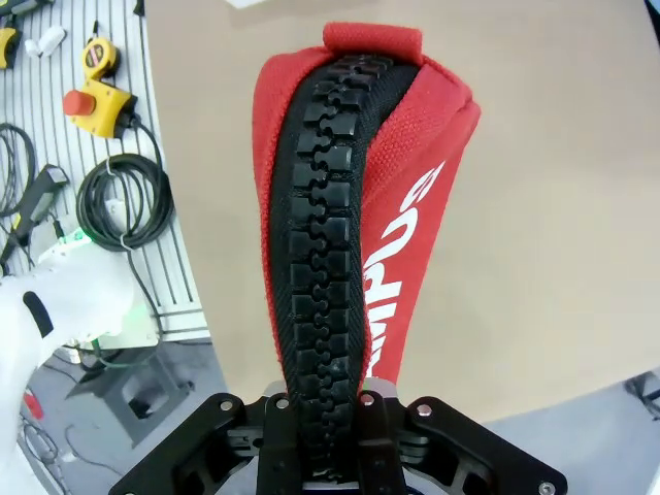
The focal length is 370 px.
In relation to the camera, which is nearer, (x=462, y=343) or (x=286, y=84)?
(x=286, y=84)

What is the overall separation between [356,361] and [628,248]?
0.414 meters

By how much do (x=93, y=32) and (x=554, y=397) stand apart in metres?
0.854

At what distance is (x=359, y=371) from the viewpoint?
87mm

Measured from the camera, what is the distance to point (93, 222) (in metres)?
0.495

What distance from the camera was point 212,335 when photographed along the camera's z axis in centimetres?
40.2

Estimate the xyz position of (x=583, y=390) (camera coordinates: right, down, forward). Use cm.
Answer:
(31.8, 16.9, 37.4)

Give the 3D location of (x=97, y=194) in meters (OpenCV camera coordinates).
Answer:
(-0.356, -0.093, 0.491)

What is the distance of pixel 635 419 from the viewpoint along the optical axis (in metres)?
1.268

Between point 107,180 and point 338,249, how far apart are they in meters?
0.549

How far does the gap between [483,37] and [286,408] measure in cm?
36.3

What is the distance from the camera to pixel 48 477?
1.851 meters

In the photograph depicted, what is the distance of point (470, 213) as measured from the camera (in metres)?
0.343

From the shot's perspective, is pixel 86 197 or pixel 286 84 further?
pixel 86 197

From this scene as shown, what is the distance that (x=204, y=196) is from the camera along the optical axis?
1.200ft

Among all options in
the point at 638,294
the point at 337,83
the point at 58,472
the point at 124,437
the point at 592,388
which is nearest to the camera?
the point at 337,83

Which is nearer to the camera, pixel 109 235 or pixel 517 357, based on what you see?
pixel 517 357

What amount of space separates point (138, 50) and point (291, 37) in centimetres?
31.1

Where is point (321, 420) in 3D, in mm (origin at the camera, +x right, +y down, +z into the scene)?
(-2, 41, 87)

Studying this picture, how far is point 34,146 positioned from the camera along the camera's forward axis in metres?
0.509

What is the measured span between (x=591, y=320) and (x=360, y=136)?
418 millimetres

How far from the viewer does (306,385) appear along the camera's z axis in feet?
0.278

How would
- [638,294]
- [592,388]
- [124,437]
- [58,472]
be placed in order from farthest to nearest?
[58,472], [124,437], [592,388], [638,294]
